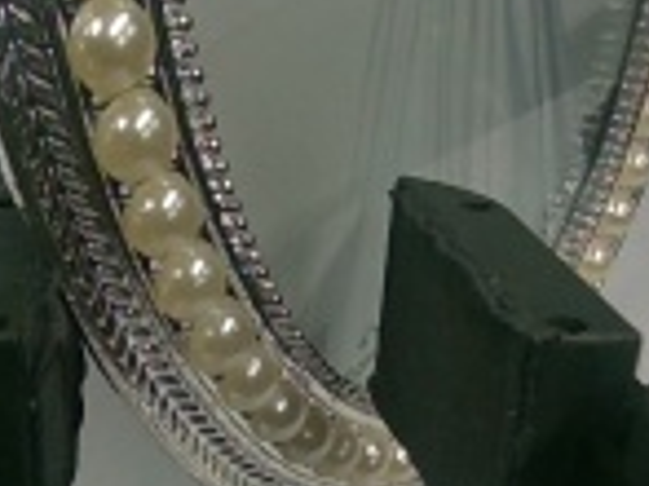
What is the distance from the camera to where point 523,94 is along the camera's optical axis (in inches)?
5.45

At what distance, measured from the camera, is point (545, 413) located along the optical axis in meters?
0.080

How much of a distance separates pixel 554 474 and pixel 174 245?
0.037 metres

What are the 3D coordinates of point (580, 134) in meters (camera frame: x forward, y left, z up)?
(0.150, -0.037, 0.016)

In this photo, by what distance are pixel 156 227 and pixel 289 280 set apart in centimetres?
2.4

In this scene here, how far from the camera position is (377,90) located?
11.4 cm

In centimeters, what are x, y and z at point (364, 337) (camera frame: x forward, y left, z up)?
(11.5, -0.4, -1.1)

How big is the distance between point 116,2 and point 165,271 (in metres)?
0.024

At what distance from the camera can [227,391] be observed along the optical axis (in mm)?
94

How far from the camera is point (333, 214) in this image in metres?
0.110

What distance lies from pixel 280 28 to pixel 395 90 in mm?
21

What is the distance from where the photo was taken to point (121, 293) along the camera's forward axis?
85 mm

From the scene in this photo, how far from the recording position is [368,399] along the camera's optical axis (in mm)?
110

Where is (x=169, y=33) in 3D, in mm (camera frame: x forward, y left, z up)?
(81, 13, 18)

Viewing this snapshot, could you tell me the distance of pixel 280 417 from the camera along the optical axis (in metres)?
0.100

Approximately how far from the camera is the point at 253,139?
100mm

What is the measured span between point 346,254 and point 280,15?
2.8 centimetres

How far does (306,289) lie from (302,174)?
13 millimetres
